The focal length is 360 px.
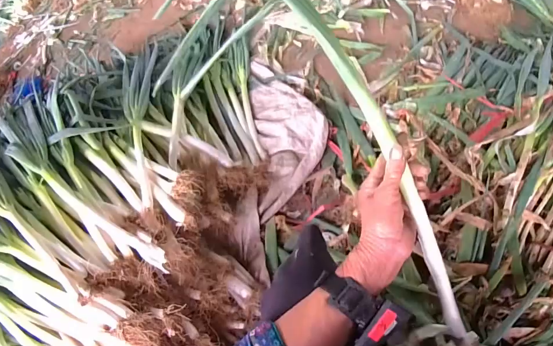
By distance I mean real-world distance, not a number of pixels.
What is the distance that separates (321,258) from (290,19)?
3.956 ft

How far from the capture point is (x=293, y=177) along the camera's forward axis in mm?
996

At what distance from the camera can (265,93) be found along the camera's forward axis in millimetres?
1189

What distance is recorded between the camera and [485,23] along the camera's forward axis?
1.215 metres

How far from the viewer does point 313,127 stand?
1044 millimetres

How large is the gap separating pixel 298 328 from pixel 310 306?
1.12 inches

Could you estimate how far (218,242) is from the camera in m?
0.927

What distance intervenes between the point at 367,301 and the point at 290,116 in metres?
0.779

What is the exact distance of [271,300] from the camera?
0.435 metres

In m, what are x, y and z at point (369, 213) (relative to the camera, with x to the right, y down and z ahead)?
(0.102, 0.045, 0.383)

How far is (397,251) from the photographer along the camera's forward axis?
370mm

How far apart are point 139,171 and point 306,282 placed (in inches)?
20.94

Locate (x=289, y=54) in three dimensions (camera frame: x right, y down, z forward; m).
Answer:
(0.038, -0.441, 1.285)

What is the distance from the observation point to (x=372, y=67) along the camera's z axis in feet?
4.000

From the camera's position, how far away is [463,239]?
722mm

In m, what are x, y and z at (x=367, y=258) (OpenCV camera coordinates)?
(0.096, 0.092, 0.366)
